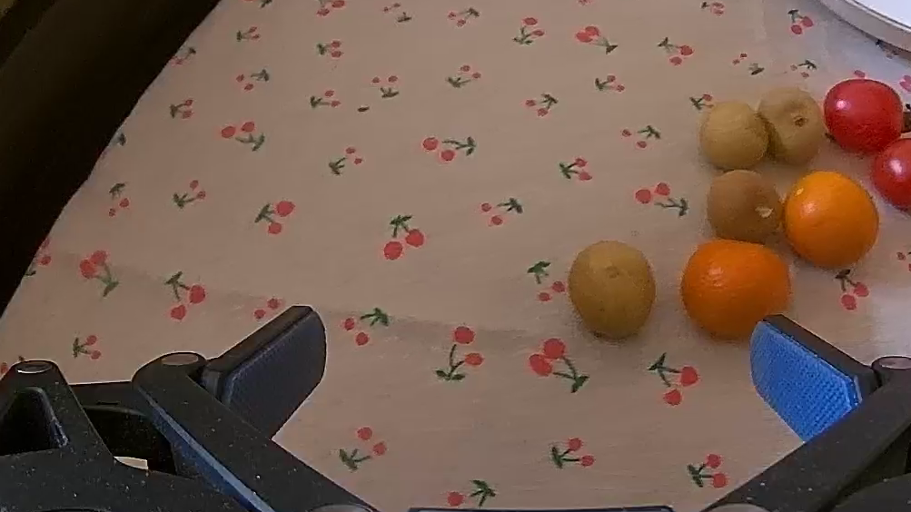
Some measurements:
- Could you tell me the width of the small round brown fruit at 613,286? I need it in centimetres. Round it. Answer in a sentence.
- The small round brown fruit at 613,286 is roughly 3 cm across.
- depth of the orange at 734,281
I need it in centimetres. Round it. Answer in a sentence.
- The picture puts the orange at 734,281 at a depth of 20 cm.
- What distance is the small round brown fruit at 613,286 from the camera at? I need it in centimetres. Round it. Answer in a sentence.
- The estimated depth of the small round brown fruit at 613,286 from the camera is 20 cm.
